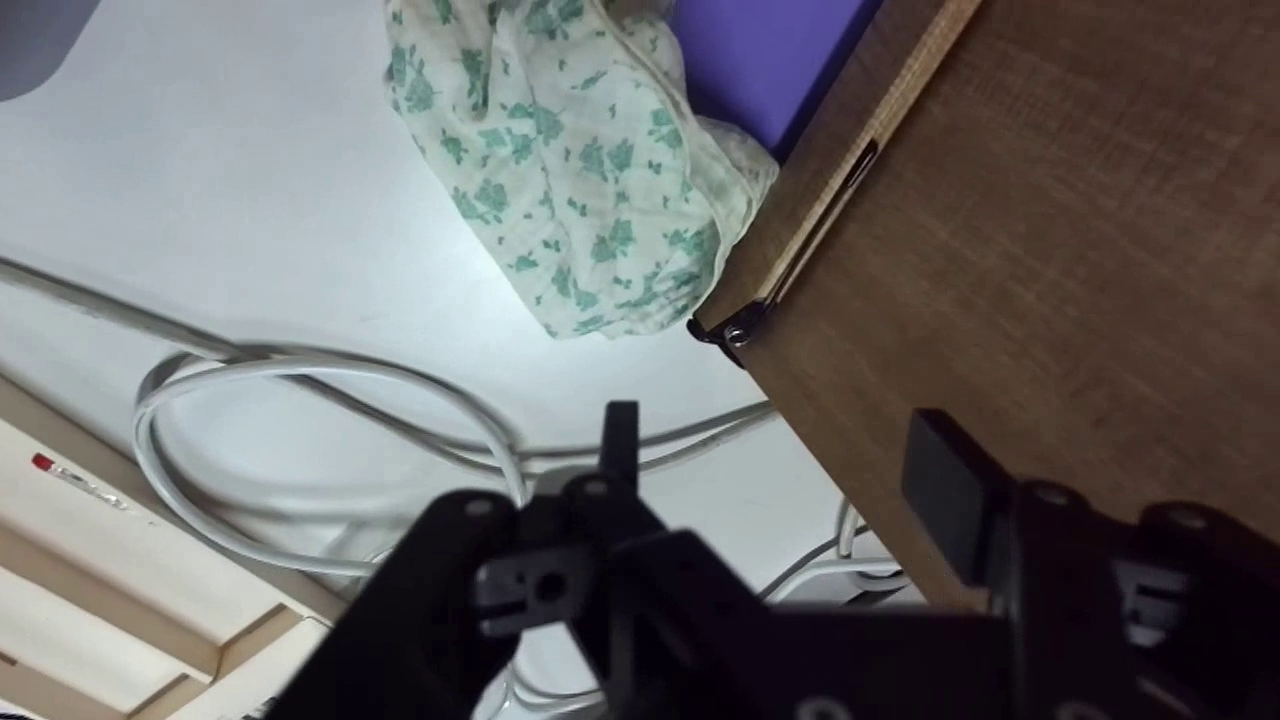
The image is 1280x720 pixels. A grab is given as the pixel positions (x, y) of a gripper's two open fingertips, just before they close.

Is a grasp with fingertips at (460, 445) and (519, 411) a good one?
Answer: Yes

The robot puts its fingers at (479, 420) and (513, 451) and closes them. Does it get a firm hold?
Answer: No

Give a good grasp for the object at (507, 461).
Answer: [[477, 448], [517, 423]]

